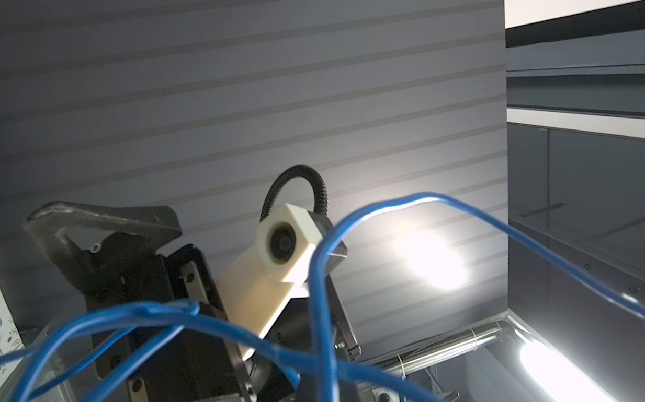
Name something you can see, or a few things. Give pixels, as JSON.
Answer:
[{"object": "cable", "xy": [317, 288]}]

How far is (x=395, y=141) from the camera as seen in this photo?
681 millimetres

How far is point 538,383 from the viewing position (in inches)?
29.38

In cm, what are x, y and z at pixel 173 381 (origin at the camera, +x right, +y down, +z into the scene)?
(-8.1, 9.1, 20.2)

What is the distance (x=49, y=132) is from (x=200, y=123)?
0.22m

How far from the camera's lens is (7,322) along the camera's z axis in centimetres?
53.1

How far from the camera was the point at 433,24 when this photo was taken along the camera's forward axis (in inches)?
25.00

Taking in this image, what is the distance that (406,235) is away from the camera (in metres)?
0.75

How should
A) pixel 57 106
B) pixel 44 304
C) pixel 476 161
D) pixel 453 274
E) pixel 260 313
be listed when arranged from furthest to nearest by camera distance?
pixel 453 274
pixel 476 161
pixel 44 304
pixel 57 106
pixel 260 313

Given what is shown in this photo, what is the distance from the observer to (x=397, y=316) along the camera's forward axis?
801 mm

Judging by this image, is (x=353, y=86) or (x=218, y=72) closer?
(x=218, y=72)

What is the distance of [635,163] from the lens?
7.799 feet

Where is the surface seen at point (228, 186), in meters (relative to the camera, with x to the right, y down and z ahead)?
(-0.168, -0.027, 0.629)

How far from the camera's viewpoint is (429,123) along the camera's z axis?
688mm

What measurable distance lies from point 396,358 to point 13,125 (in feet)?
2.69

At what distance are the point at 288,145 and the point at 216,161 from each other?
0.13 metres

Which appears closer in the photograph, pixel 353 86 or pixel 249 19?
pixel 249 19

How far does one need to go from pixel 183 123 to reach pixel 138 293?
1.353 ft
